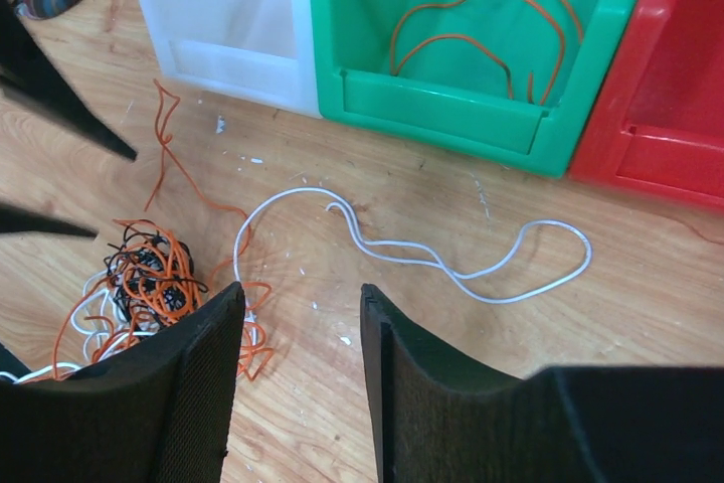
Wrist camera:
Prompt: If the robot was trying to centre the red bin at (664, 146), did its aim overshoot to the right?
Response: No

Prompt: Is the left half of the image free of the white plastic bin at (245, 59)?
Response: No

